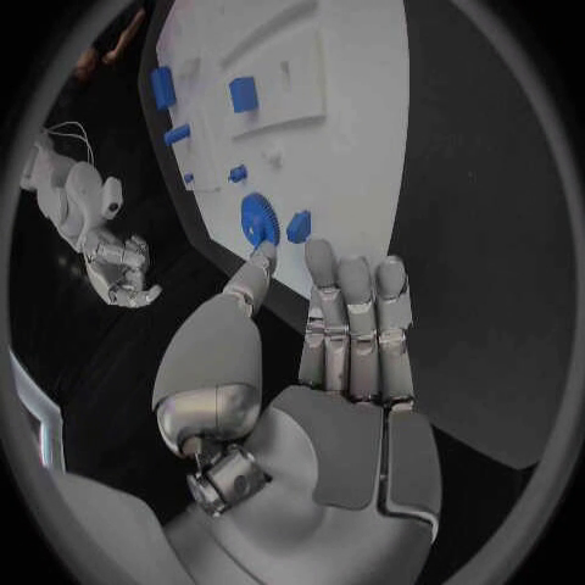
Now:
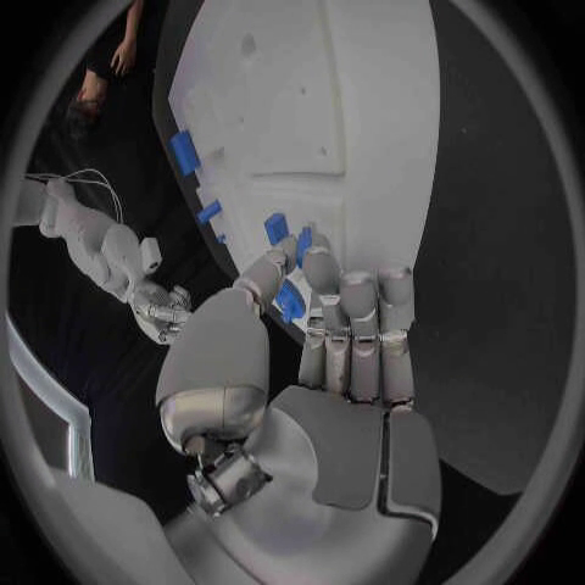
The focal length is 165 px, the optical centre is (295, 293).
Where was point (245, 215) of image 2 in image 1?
[215, 130]
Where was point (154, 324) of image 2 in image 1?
[104, 275]
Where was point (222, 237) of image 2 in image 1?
[189, 177]
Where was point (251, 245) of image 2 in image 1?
[219, 173]
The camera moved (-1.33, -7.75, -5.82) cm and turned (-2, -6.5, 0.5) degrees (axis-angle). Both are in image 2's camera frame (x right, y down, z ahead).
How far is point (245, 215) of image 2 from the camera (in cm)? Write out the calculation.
Same point in image 1: (215, 130)
Lens distortion: too large to triangulate
Depth ≈ 21.3 cm
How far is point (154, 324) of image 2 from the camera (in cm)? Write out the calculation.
Same point in image 1: (104, 275)
Lens distortion: too large to triangulate
Depth ≈ 24.7 cm
